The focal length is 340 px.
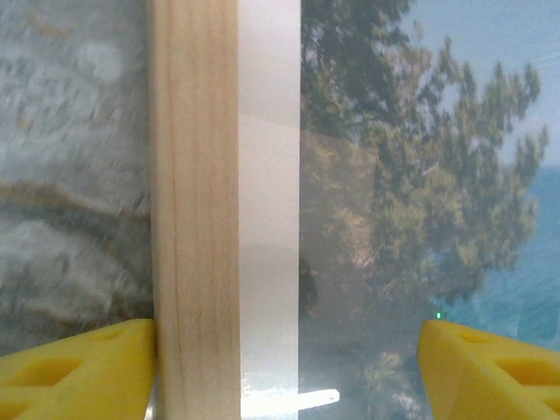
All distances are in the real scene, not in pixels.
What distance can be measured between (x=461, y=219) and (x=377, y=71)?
0.248 feet

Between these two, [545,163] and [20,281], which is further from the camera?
[545,163]

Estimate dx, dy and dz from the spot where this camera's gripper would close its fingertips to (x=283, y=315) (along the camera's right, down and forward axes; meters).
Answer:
(-0.001, 0.000, 0.022)

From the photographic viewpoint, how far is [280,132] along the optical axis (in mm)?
111

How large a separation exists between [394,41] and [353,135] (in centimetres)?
4.1

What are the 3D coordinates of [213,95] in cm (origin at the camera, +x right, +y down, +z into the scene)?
(-1.8, -2.9, 8.7)

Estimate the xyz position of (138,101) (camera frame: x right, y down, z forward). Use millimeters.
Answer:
(-40, -30, 93)

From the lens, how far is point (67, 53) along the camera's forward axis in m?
0.085

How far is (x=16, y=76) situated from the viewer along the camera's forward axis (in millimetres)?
81

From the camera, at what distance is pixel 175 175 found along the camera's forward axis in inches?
3.31

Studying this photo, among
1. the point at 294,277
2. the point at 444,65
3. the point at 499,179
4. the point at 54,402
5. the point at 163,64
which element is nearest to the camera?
the point at 54,402

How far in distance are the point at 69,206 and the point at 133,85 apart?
0.118 ft

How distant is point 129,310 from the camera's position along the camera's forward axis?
3.76 inches

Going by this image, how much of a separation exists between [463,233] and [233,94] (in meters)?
0.121

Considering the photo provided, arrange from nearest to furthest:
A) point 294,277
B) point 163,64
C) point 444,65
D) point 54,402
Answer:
point 54,402 → point 163,64 → point 294,277 → point 444,65

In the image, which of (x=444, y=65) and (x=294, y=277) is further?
(x=444, y=65)

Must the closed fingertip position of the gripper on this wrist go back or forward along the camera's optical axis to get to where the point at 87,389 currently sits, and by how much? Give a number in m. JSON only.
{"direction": "back", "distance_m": 0.031}

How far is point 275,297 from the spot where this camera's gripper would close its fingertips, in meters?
0.022

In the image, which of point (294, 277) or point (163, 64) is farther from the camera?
point (294, 277)

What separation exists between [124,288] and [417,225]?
11.1cm

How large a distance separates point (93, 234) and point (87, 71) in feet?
0.138

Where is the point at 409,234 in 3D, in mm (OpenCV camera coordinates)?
(51, 10, 139)

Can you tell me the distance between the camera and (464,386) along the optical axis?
0.071 m

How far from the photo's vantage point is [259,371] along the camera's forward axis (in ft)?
0.368

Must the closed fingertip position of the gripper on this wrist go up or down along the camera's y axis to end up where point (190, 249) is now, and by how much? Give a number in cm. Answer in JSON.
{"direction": "up", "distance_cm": 2.5}

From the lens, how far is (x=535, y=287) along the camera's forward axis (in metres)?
0.183

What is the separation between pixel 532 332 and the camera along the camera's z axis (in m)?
0.184
